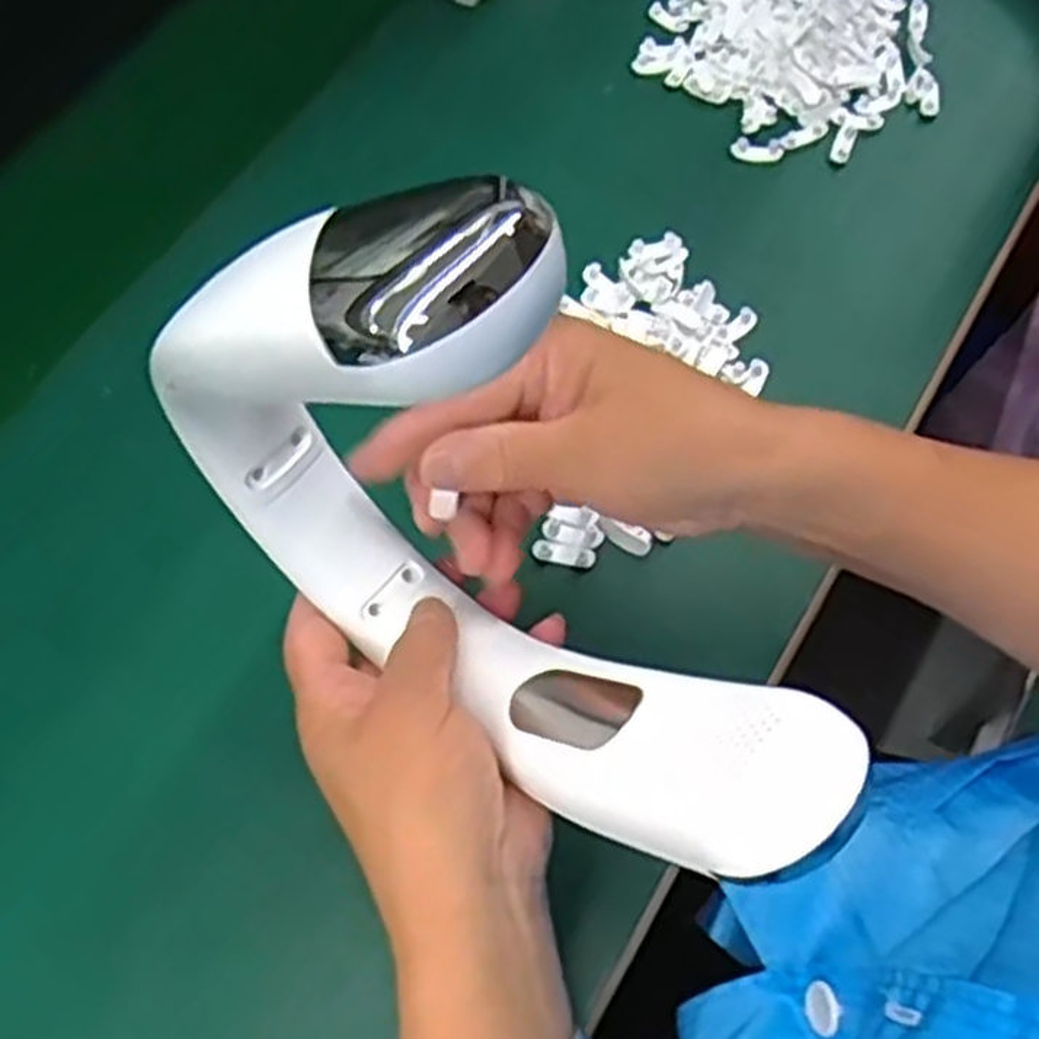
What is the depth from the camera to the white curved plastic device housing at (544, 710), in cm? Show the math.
Edge pixels: (327, 208), (726, 878)
Physical size across the view ≈ 20.7 cm
Apparent size = √((726 - 327)² + (878 - 208)²) = 780 px
Focal length ≈ 1080 px
Depth = focal length · physical size / apparent size = 1080 · 20.7 / 780 = 28.7 cm
